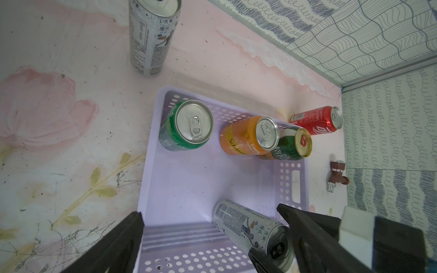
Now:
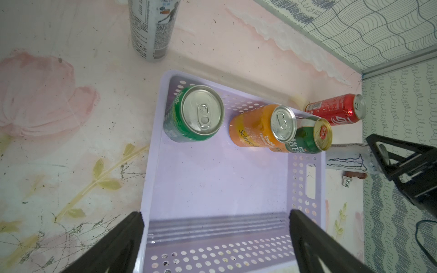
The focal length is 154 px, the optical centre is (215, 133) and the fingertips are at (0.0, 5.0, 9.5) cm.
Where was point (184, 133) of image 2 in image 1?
[178, 142]
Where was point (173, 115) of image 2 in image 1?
[168, 126]
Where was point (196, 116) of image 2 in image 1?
[188, 127]
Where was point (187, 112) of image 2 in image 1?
[180, 124]
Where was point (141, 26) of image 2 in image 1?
[140, 48]
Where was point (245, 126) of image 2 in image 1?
[233, 136]
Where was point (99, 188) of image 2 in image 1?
[95, 196]
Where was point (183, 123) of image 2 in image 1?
[177, 133]
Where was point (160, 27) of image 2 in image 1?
[157, 49]
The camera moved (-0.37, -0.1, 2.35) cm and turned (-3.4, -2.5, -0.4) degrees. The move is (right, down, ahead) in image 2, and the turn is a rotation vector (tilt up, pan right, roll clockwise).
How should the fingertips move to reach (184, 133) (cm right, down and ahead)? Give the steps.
In image 1: (178, 142)
Lens distortion: small
Corrected for the turn = (178, 142) rotated by (3.4, 2.5, 0.4) degrees = (185, 133)
Shift in x = 185 − 184 = 1 px, too small to triangulate
Estimated depth ≈ 17.7 cm
Right of the camera = (x − centre x) × depth ÷ focal length = (184 − 215) × 17.7 ÷ 154 = -3.6 cm
Down from the camera = (y − centre y) × depth ÷ focal length = (133 − 133) × 17.7 ÷ 154 = 0.0 cm
Offset = (right, down, depth) − fingertips = (-3.6, 0.0, 17.7) − (0.0, 5.0, 9.5) = (-3.6, -5.0, 8.2) cm
If I closed now, would that point be between the fingertips? no
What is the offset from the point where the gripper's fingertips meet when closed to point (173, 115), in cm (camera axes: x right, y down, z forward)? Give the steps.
In image 1: (168, 126)
Lens distortion: small
Corrected for the turn = (168, 126) rotated by (3.4, 2.5, 0.4) degrees = (175, 117)
Shift in x = 175 − 173 = 2 px, too small to triangulate
Estimated depth ≈ 17.8 cm
Right of the camera ≈ -4.9 cm
Down from the camera ≈ -1.9 cm
Offset = (right, down, depth) − fingertips = (-4.9, -1.9, 17.8) − (0.0, 5.0, 9.5) = (-4.9, -6.9, 8.3) cm
If I closed now, would that point be between the fingertips? no
